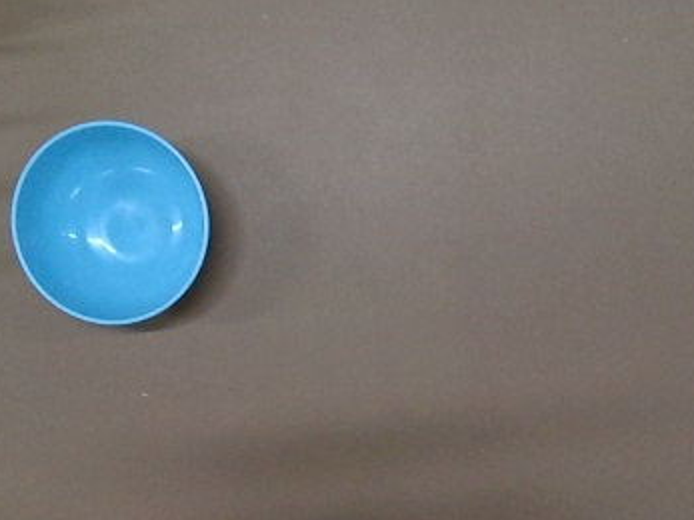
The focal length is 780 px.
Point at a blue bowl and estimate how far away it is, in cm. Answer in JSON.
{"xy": [113, 223], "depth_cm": 55.4}
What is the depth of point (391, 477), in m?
0.58
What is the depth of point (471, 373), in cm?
56.9
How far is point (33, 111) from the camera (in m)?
0.56
